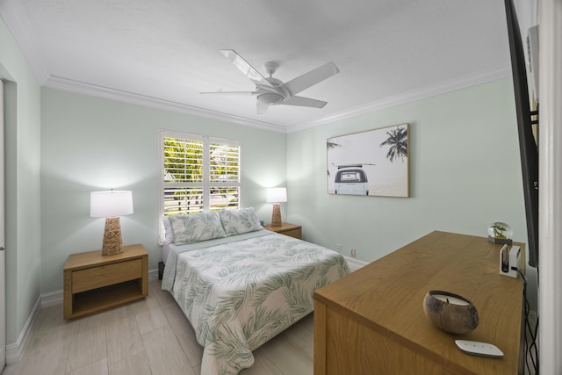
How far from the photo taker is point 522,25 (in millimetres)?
1668

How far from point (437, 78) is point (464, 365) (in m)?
2.79

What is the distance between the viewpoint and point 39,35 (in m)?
1.78

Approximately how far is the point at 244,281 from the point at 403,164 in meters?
2.40

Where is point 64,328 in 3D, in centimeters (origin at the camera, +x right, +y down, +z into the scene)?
(-198, 129, 210)

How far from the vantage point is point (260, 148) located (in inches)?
167

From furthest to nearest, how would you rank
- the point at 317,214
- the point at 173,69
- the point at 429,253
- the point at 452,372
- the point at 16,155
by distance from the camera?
the point at 317,214
the point at 173,69
the point at 16,155
the point at 429,253
the point at 452,372

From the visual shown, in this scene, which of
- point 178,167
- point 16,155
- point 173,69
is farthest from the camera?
point 178,167

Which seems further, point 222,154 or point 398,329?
point 222,154

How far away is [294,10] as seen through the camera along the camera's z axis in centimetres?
154

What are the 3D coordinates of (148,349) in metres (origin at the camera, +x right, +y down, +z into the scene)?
(-1.08, 1.32, 1.87)

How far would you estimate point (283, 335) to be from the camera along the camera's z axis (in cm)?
206

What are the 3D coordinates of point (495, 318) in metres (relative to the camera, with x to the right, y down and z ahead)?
(0.74, 0.45, 0.79)

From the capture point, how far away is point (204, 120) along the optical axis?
3.58 metres

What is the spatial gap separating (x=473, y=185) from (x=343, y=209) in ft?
5.40

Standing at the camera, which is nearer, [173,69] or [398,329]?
[398,329]

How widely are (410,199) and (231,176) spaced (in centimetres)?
270

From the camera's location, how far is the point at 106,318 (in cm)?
226

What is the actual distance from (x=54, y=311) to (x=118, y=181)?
4.88ft

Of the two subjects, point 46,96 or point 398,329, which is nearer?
point 398,329

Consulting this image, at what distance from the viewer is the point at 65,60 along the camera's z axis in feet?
7.00

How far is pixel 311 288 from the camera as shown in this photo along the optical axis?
86.7 inches

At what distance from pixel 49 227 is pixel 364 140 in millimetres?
3984
